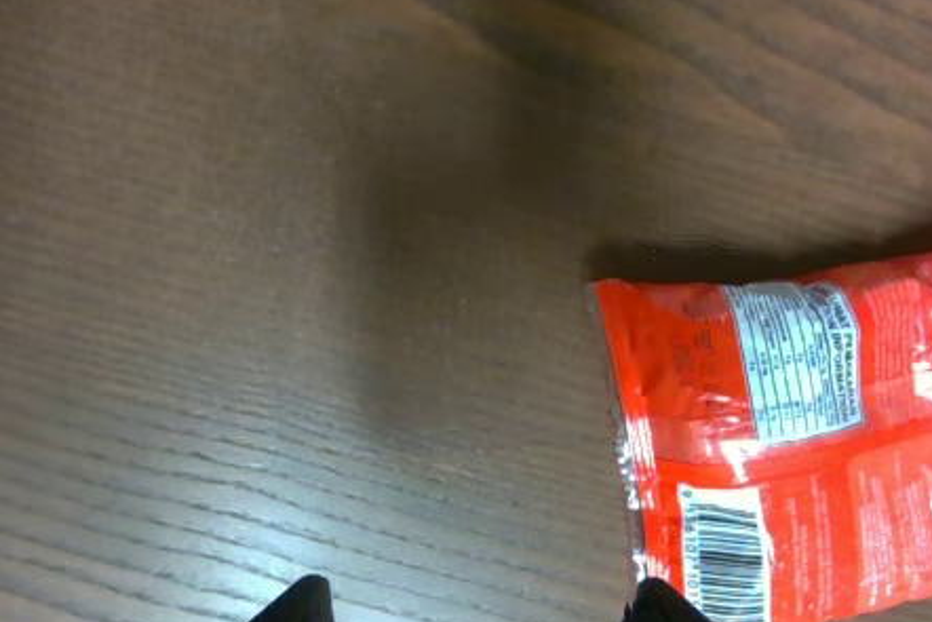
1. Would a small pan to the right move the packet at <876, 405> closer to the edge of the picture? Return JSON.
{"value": "no"}
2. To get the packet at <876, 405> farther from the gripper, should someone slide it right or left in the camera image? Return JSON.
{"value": "right"}
